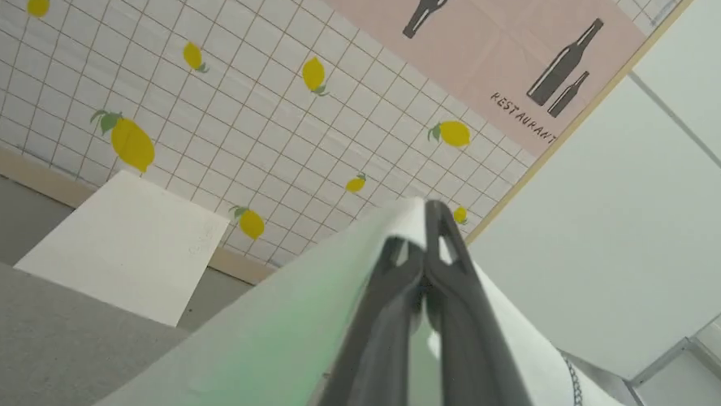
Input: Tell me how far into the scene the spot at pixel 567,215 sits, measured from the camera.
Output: Around 109.8 cm.
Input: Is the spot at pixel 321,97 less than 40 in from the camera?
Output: yes
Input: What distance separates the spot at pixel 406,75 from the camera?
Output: I'd say 71.1 cm.
